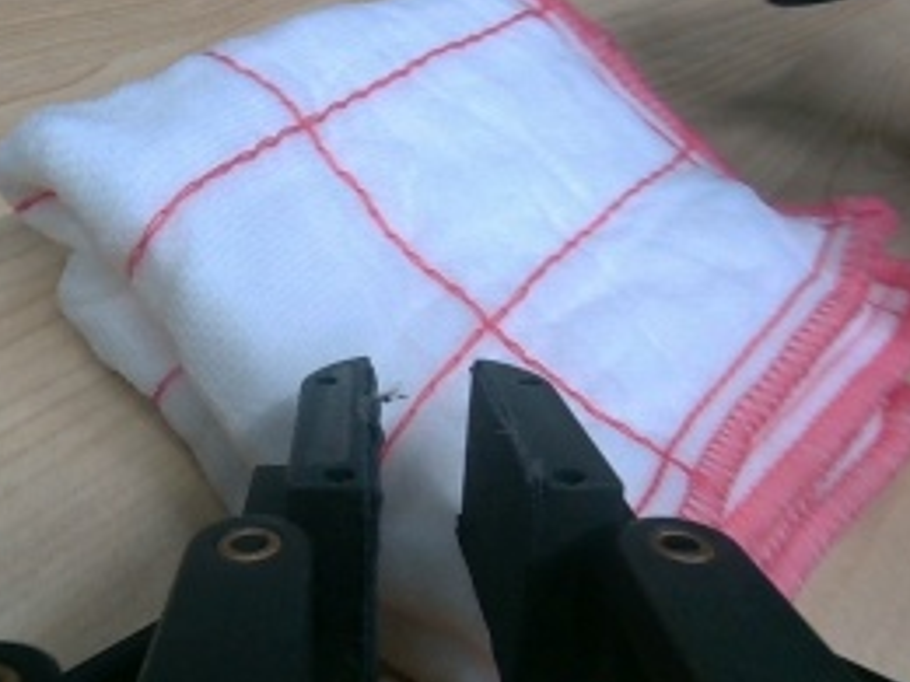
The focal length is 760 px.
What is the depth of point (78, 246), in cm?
11.4
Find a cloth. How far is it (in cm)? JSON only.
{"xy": [404, 183], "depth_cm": 13.1}
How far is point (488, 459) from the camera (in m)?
0.09
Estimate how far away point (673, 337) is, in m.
0.12
